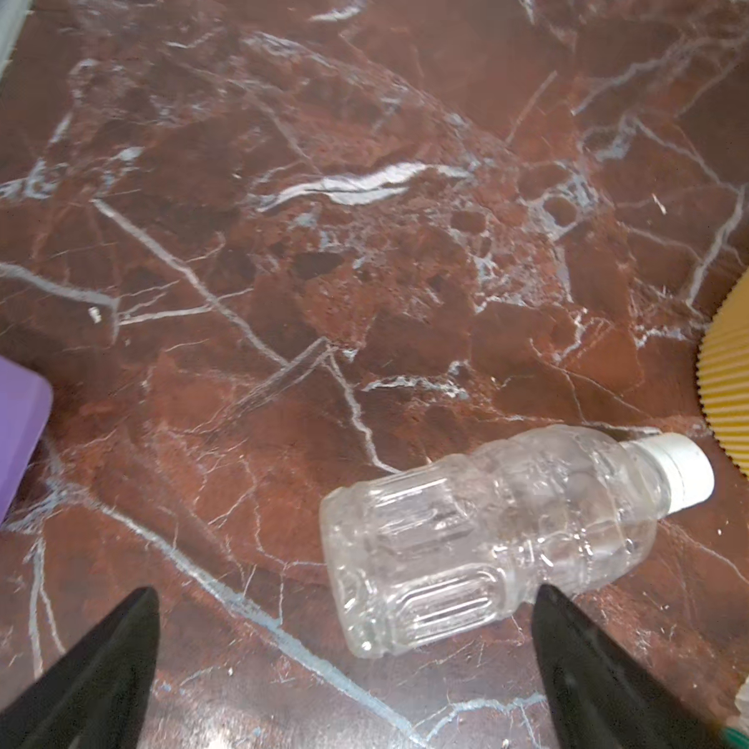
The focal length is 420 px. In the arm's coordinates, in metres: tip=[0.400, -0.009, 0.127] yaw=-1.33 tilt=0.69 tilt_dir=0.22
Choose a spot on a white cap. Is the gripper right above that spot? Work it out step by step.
White cap: at (678, 454)
Spot straight below the gripper: (337, 559)
Error right in the picture ≈ 0.147 m
Error up in the picture ≈ 0.035 m
Picture right, in the arm's axes = (cos(yaw), sin(yaw)) = (cos(-1.33), sin(-1.33)) = (0.238, -0.971)
Picture up, in the arm's axes = (-sin(yaw), cos(yaw)) = (0.971, 0.238)
Move = error right × picture right + error up × picture up = 0.147 × (0.238, -0.971) + 0.035 × (0.971, 0.238) = (0.069, -0.134) m
Goal = tip + move = (0.400, -0.009) + (0.069, -0.134) = (0.469, -0.143) m
Length of the move = √(0.069² + (-0.134)²) = 0.151 m
Lined up (within 0.02 m)? 0.151 ≥ 0.02, so no
